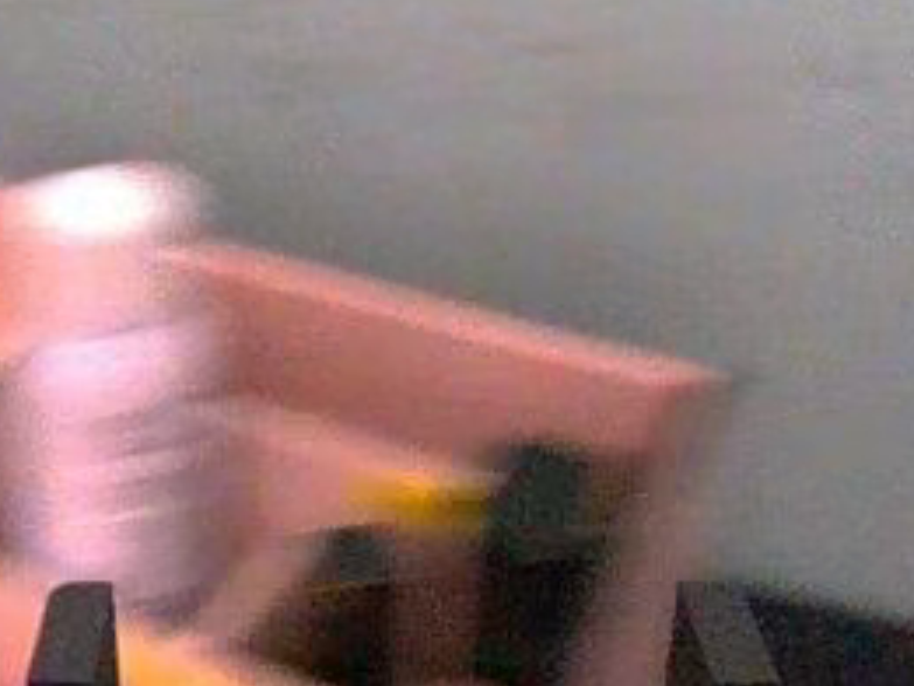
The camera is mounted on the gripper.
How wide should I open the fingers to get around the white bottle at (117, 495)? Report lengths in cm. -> Something like 4.5 centimeters.
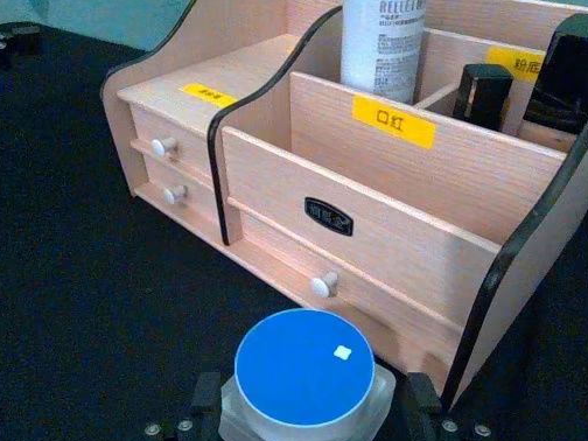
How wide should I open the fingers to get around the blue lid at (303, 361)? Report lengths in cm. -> Something like 5.2 centimeters.
